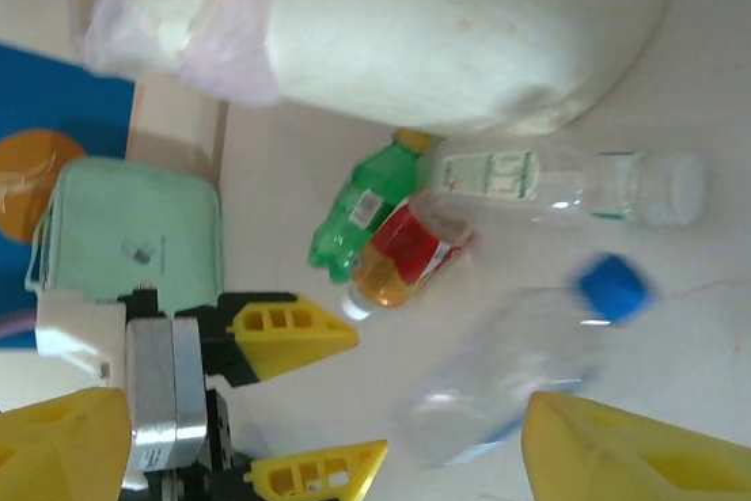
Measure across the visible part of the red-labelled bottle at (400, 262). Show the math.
True size: about 5.5 cm
Endpoints: (373, 235), (423, 285)
Size in the image = sqrt((423 - 373)^2 + (285 - 235)^2) = 71 px
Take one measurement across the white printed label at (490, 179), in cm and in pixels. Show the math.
True size: about 2.9 cm
Endpoints: (490, 154), (490, 197)
Size in the image = 197 - 154 = 43 px
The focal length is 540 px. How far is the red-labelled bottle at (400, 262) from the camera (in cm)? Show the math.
Distance = focal length * true size / size in the image = 540 * 5.5 / 71 = 41.8 cm
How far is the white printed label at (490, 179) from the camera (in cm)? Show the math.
Distance = focal length * true size / size in the image = 540 * 2.9 / 43 = 36.4 cm
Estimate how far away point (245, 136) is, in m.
0.784
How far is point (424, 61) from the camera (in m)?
0.272
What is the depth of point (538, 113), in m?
0.343
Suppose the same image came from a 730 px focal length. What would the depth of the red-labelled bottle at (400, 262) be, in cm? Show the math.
Distance = focal length * true size / size in the image = 730 * 5.5 / 71 = 56.5 cm
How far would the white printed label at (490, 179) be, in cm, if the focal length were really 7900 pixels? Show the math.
Distance = focal length * true size / size in the image = 7900 * 2.9 / 43 = 532.8 cm
